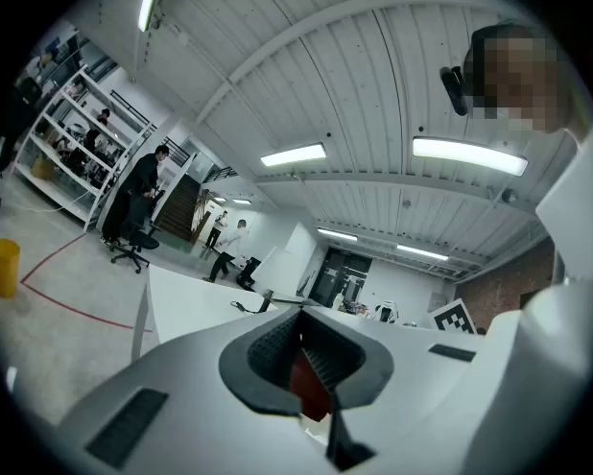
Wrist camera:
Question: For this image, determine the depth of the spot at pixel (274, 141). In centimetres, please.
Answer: 227.5

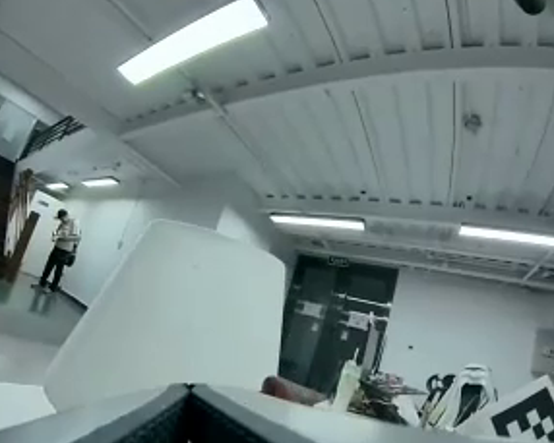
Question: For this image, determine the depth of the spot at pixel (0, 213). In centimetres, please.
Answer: 333.5

